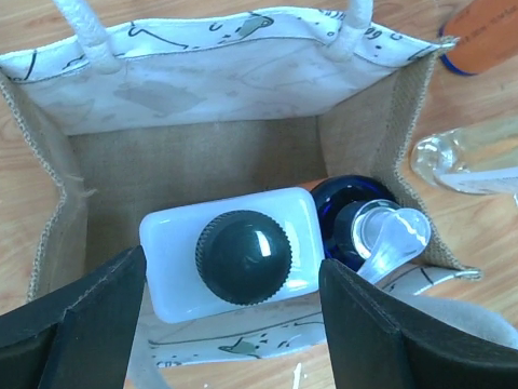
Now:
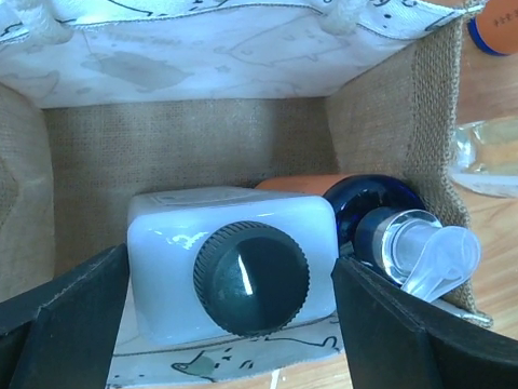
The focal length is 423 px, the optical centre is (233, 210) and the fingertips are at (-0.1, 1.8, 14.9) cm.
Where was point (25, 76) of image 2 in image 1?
[67, 104]
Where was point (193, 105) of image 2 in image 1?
[202, 127]
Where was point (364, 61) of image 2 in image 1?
[356, 84]
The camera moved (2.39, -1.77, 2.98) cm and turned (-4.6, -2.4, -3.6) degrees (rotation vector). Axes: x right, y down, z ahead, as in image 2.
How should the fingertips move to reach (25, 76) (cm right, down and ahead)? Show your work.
Same point in image 1: (67, 104)
Lens distortion: small
Corrected for the turn = (67, 104) rotated by (4.6, 2.4, 3.6) degrees = (91, 59)
Parallax in x = 91 - 25 = 66 px
Pixels from centre = 91 - 233 = -142 px
Depth = (focal length * move right - pixels from centre * move ahead) / parallax = (423 * 2.39 - (-142) * 2.98) / 66 = (1010.97 - (-423.16)) / 66 = 1434.13 / 66 = 21.7 cm
Right of the camera ≈ -10.8 cm
Down from the camera ≈ -7.0 cm
From the fingertips = (right, down, depth) - fingertips = (-10.8, -7.0, 21.7) - (-0.1, 1.8, 14.9) = (-10.7, -8.8, 6.8) cm
If I closed now, would that point be between the fingertips? no
